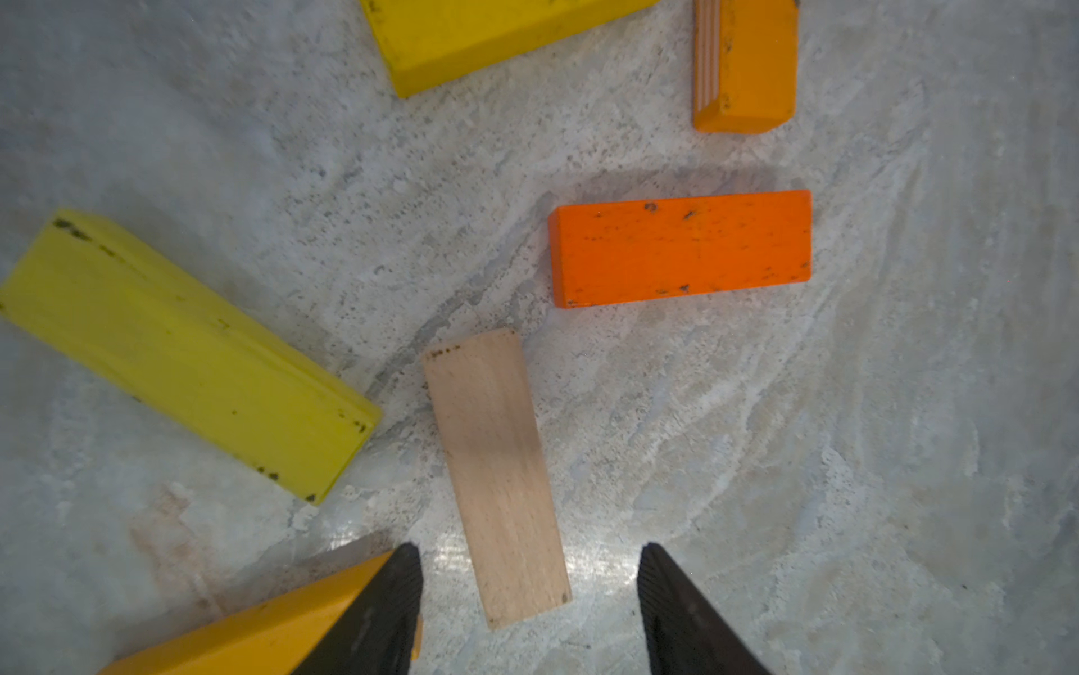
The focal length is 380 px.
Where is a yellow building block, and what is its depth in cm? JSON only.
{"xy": [747, 31], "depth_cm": 11.6}
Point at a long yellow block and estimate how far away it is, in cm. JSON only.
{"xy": [264, 638], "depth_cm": 11.0}
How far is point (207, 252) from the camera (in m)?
0.11
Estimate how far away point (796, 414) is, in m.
0.15
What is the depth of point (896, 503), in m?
0.17
